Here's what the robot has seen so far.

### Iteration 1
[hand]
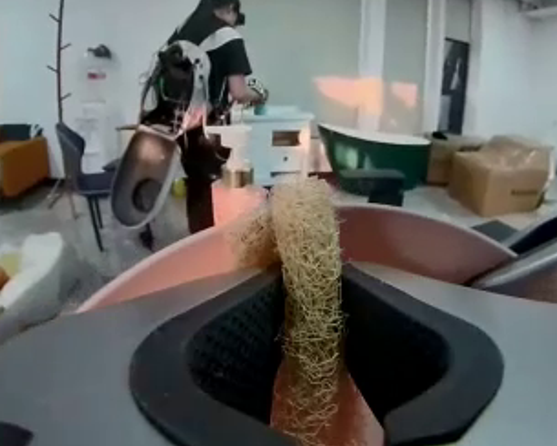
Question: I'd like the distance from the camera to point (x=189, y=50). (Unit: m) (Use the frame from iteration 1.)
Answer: 1.03 m

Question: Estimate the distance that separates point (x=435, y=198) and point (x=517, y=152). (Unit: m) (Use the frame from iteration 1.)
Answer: 0.94 m


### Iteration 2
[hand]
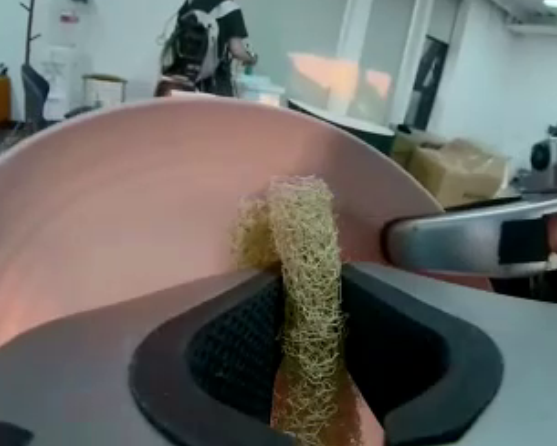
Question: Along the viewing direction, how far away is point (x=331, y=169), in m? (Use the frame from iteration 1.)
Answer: 2.94 m

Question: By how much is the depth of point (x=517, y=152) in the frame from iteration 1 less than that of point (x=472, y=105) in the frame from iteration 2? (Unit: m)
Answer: 1.55 m

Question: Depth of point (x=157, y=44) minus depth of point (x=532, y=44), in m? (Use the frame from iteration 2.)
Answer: -0.81 m

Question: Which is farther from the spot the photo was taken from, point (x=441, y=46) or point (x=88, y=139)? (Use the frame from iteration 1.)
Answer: point (x=441, y=46)

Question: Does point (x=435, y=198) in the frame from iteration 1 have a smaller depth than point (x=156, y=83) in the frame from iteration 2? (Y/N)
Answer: N

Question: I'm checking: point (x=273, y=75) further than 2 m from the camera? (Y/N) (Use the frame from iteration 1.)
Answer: Y

